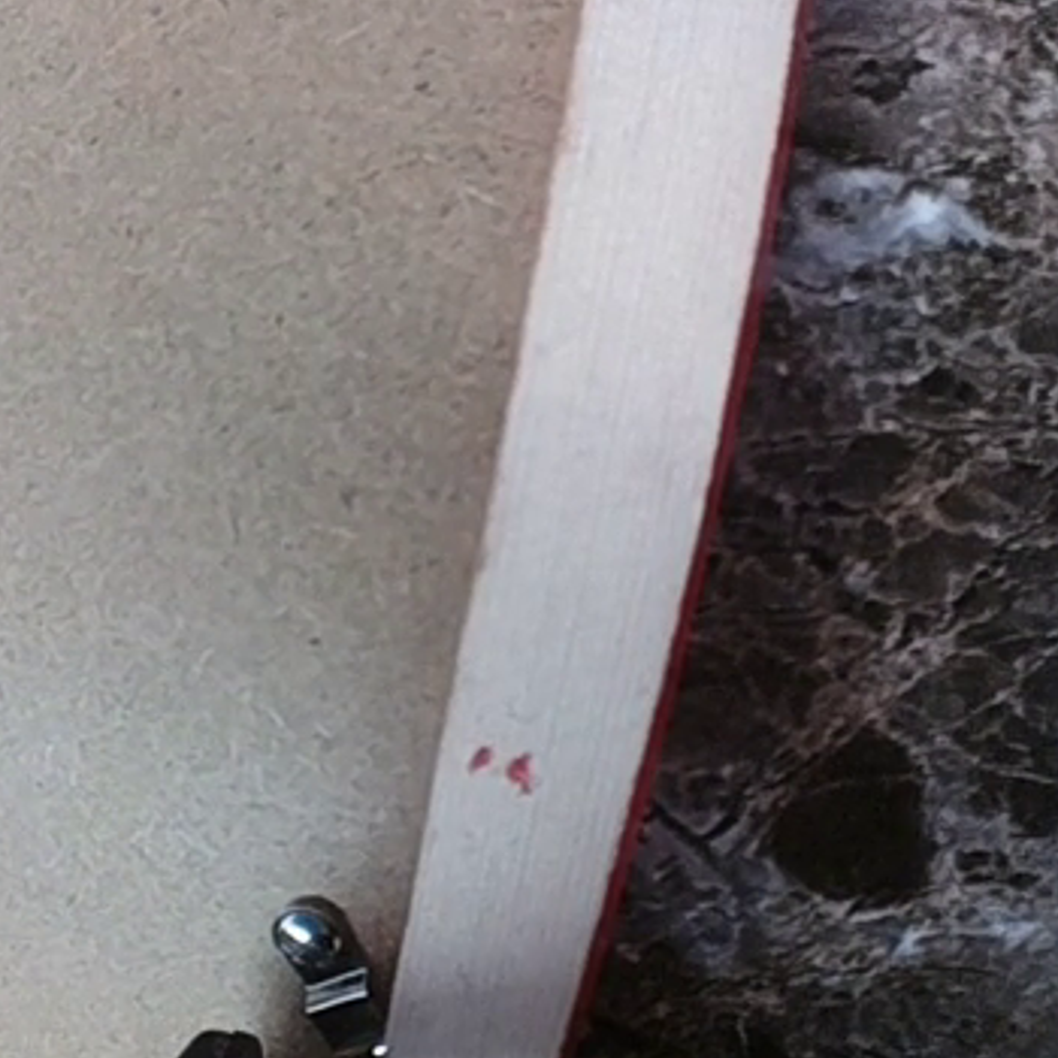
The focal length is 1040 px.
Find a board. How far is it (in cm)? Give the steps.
Position in the image: (681, 71)
Opposite edges: (483, 534), (694, 574)
Span in the image = sqrt((694 - 483)^2 + (574 - 534)^2) = 215 px
Actual span: about 1.5 cm
Distance = focal length * actual span / span in the image = 1040 * 1.5 / 215 = 7.3 cm
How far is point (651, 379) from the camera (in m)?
0.070
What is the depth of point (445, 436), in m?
0.084
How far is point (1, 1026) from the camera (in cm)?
11.0
